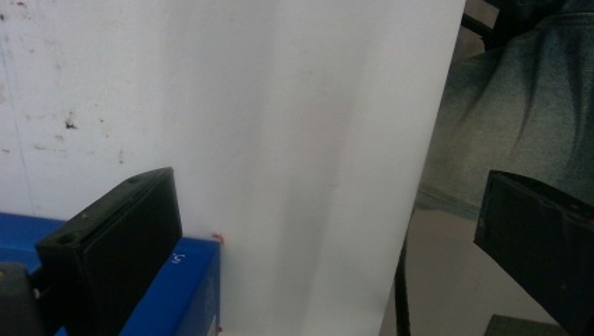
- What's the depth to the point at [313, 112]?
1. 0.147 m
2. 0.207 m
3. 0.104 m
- 2.
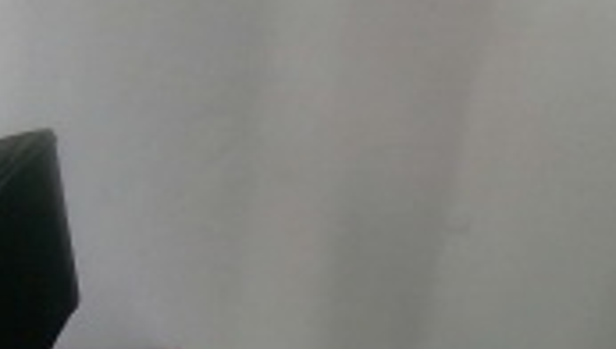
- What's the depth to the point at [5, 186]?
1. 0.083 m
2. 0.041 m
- 1.
